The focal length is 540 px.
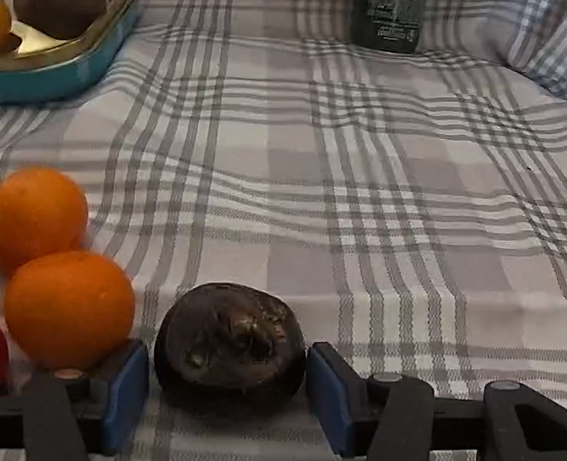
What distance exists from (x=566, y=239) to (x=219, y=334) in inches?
7.10

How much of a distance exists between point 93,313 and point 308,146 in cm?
15.5

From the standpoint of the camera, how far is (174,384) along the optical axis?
12.9 cm

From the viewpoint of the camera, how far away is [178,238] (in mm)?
204

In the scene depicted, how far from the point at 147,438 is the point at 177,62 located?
0.25 meters

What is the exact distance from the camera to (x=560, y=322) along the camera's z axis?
0.623 feet

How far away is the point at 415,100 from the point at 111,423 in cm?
28.2

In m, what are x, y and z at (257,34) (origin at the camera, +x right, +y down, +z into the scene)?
(-0.018, -0.150, 0.397)

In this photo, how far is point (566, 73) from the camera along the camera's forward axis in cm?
34.4

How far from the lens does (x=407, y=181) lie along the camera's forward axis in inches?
9.98

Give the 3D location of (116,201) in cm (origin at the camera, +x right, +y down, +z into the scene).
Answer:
(-6.9, -1.2, 21.6)

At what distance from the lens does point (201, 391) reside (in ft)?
0.42

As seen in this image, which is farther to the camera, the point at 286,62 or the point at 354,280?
the point at 286,62

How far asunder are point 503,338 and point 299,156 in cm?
13.1

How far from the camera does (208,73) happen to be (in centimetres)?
31.9

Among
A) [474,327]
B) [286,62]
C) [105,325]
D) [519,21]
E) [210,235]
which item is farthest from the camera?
[519,21]

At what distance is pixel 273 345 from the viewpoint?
130 millimetres

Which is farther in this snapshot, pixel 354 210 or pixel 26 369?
pixel 354 210

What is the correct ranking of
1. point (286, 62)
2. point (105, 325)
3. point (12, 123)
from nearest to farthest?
1. point (105, 325)
2. point (12, 123)
3. point (286, 62)

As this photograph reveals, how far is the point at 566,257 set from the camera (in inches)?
8.64

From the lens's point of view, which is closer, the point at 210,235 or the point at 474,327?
the point at 474,327

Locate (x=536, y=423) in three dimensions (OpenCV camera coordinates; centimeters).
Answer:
(4.3, 3.2, 7.9)
